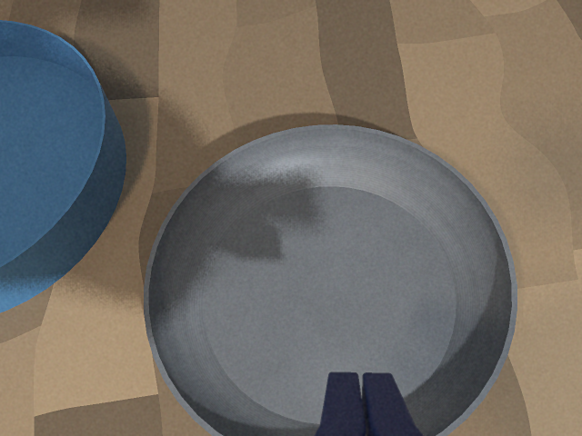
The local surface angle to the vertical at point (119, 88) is 90°.
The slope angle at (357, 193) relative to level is 1°.
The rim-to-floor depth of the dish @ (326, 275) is 1.9 cm.
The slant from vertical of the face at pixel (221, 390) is 57°.
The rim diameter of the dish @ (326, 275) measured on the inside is 13.0 cm.
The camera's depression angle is 62°.
